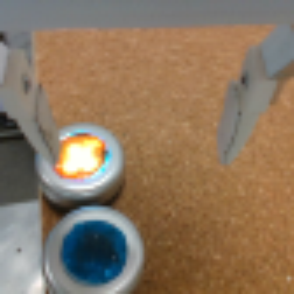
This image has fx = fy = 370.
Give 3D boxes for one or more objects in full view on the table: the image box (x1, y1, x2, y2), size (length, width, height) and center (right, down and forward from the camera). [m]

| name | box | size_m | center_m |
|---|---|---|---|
| round silver metal container | [35, 122, 122, 206] | [0.065, 0.061, 0.041] | [-0.051, 0.021, 0.293] |

